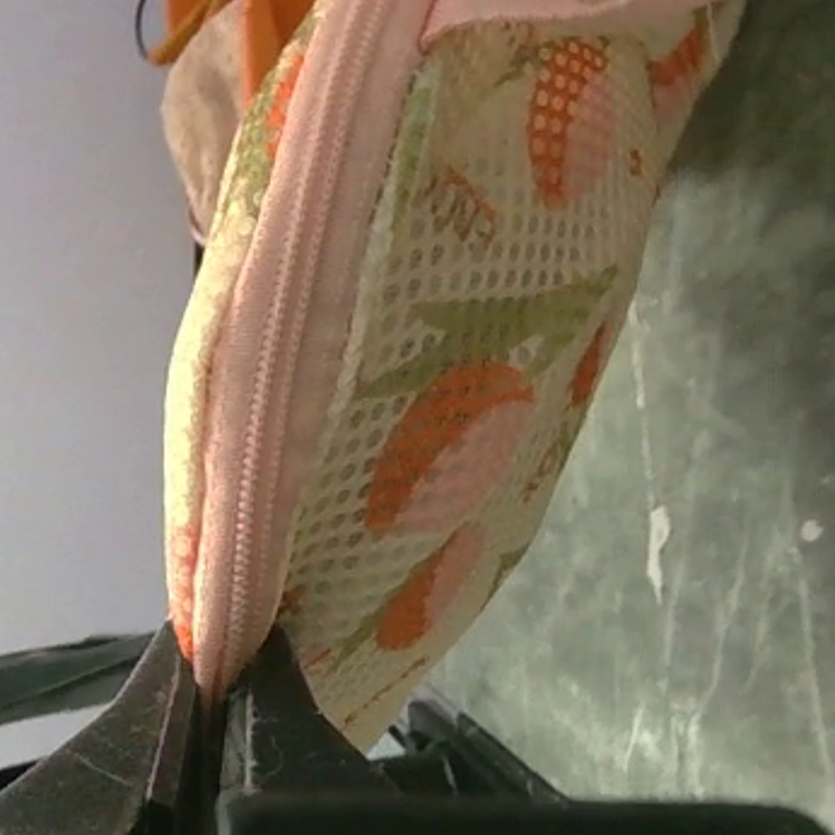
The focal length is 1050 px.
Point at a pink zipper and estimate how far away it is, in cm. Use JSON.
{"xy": [363, 54], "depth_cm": 11.7}
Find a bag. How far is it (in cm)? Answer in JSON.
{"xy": [469, 107], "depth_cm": 12.7}
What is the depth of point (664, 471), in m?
0.336
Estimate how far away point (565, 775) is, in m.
0.454
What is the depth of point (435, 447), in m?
0.143
